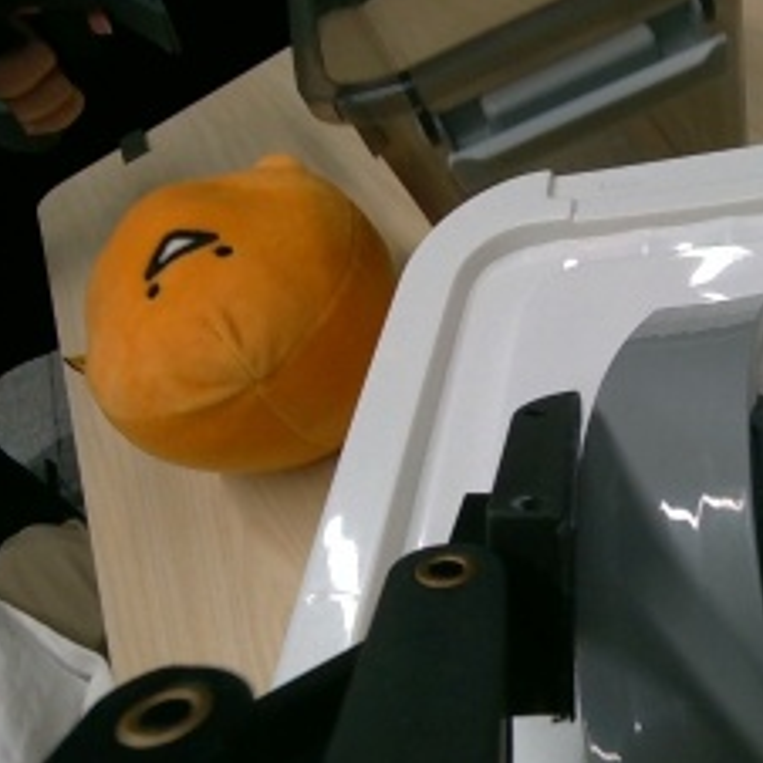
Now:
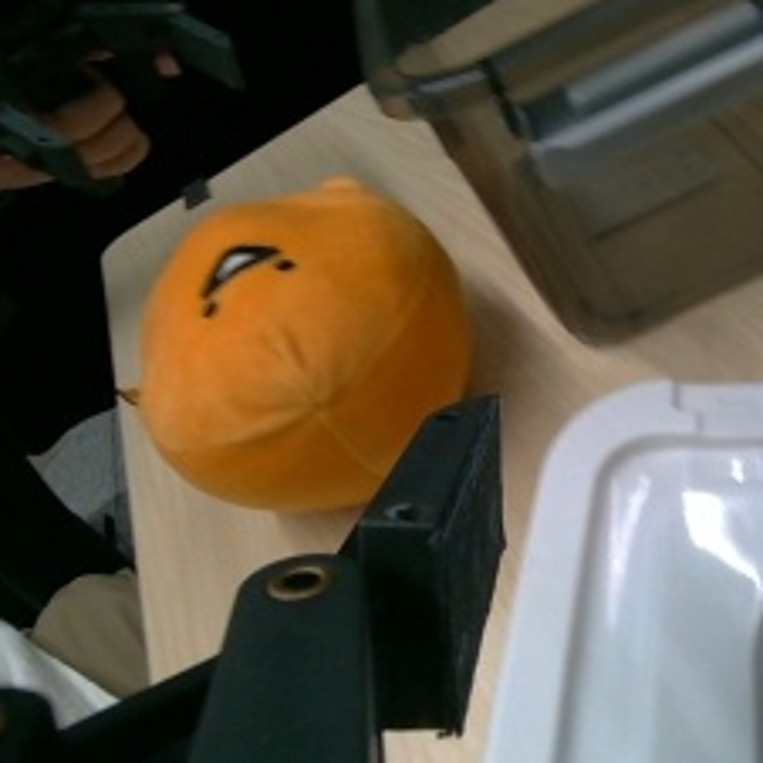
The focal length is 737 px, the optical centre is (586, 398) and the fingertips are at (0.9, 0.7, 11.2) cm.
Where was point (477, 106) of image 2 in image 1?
[400, 115]
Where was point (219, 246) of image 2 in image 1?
[160, 229]
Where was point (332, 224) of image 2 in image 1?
[267, 209]
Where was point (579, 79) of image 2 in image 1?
[493, 91]
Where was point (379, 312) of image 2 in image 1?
[312, 296]
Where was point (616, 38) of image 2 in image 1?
[525, 58]
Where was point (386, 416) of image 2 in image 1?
[318, 390]
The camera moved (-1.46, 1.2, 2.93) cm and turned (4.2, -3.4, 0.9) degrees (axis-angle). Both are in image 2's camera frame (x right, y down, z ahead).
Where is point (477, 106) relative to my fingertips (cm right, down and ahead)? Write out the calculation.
In image 1: (400, 115)
Lens distortion: small
With the camera's turn undone = (400, 115) rotated by (-4.2, 3.4, -0.9) degrees = (446, 181)
Shift in y = 181 - 106 = 75 px
Pixels from centre = 181 - 398 = -217 px
Depth = (focal length × move down - pixels from centre × move ahead) / shift = (737 × 1.2 - (-217) × 2.93) / 75 = (884.4 - (-635.81)) / 75 = 1520.21 / 75 = 20.3 cm
Right of the camera = (x - centre x) × depth / focal length = (477 - 586) × 20.3 / 737 = -3.0 cm
Down from the camera = (y - centre y) × depth / focal length = (106 - 398) × 20.3 / 737 = -8.0 cm
Offset = (right, down, depth) - fingertips = (-3.0, -8.0, 20.3) - (0.9, 0.7, 11.2) = (-3.9, -8.7, 9.1) cm
Between the fingers? no
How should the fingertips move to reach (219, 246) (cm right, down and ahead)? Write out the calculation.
In image 1: (160, 229)
Lens distortion: small
With the camera's turn undone = (160, 229) rotated by (-4.2, 3.4, -0.9) degrees = (220, 295)
Shift in y = 295 - 246 = 49 px
Pixels from centre = 295 - 398 = -103 px
Depth = (focal length × move down - pixels from centre × move ahead) / shift = (737 × 1.2 - (-103) × 2.93) / 49 = (884.4 - (-301.79)) / 49 = 1186.19 / 49 = 24.2 cm
Right of the camera = (x - centre x) × depth / focal length = (219 - 586) × 24.2 / 737 = -12.1 cm
Down from the camera = (y - centre y) × depth / focal length = (246 - 398) × 24.2 / 737 = -5.0 cm
Offset = (right, down, depth) - fingertips = (-12.1, -5.0, 24.2) - (0.9, 0.7, 11.2) = (-13.0, -5.7, 13.0) cm
Between the fingers? no
